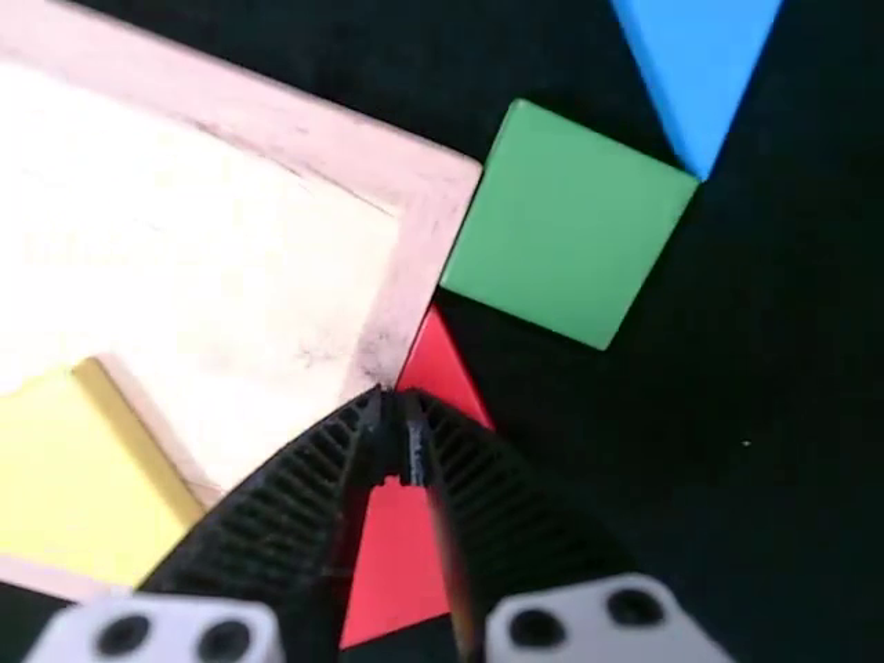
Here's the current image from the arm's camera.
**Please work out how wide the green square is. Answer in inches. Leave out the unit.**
1.4

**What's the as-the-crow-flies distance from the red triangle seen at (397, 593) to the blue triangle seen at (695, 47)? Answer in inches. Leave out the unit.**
4.9

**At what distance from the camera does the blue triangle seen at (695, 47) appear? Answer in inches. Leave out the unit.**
4.1

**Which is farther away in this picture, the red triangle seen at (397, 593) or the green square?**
red triangle

